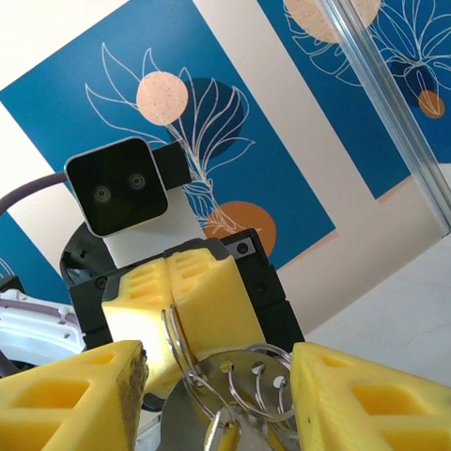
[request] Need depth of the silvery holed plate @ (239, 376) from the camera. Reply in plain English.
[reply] About 4 in.
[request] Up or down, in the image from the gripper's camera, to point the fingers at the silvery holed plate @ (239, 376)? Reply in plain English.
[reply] Down, in the image.
